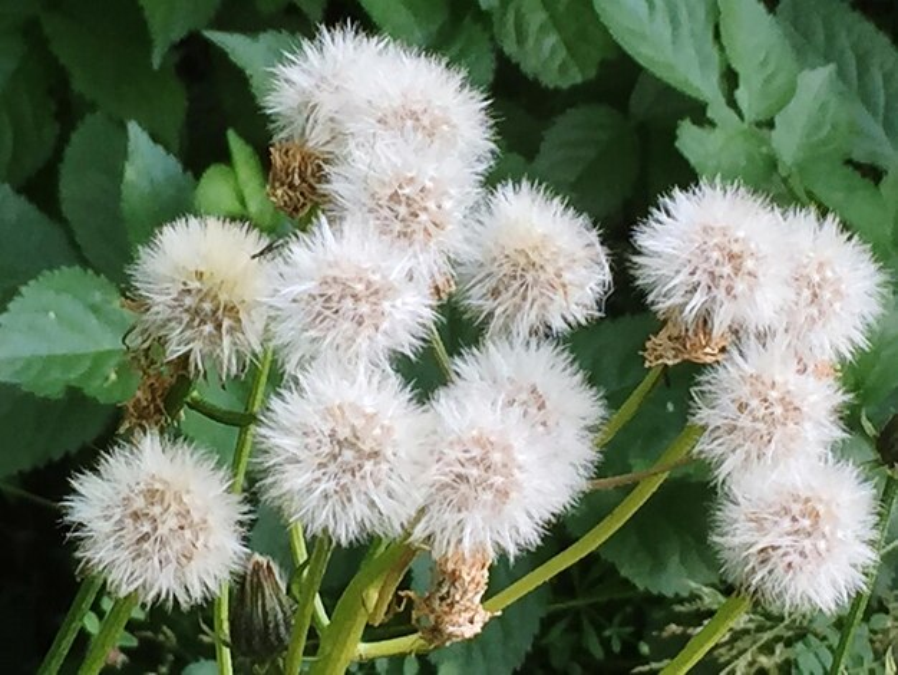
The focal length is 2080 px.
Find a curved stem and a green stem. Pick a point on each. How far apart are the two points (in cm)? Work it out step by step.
Curved stem: pixel (299, 562), depth: about 31.4 cm
Green stem: pixel (565, 555), depth: about 30.1 cm
Difference in the image plane: about 4.0 cm
Depth difference = 31.4 - 30.1 = 1.3 cm
Straight-line distance = sqrt(difference in the image plane^2 + depth difference^2) = sqrt(4.0^2 + 1.3^2) = 4.2 cm
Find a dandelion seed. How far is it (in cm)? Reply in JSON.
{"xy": [157, 522], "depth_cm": 29.4}
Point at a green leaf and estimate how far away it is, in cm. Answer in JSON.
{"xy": [96, 193], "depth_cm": 39.6}
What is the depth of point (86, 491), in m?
0.30
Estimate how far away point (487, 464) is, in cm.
27.9
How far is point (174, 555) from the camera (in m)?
0.29
